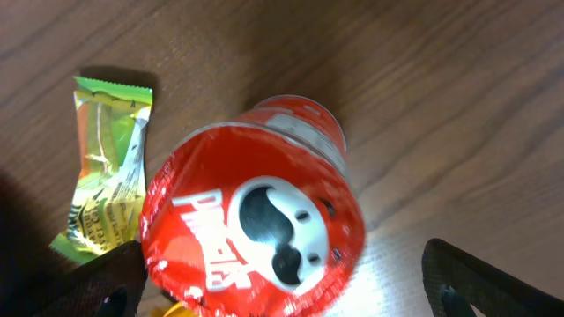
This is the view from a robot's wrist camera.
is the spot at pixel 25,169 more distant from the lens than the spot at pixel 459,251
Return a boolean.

True

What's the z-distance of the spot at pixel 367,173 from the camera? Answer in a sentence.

It's 17.5 cm away.

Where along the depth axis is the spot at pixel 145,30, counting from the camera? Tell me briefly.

About 17.2 cm from the camera.

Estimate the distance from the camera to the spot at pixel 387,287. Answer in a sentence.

It's about 19.5 cm away.

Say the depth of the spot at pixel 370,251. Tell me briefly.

Close to 18.9 cm.

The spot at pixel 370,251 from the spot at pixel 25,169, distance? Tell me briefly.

roughly 26.2 cm

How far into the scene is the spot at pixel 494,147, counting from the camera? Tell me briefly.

Somewhere near 15.9 cm.

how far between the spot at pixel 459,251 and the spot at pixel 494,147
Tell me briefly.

10.9 cm or so.

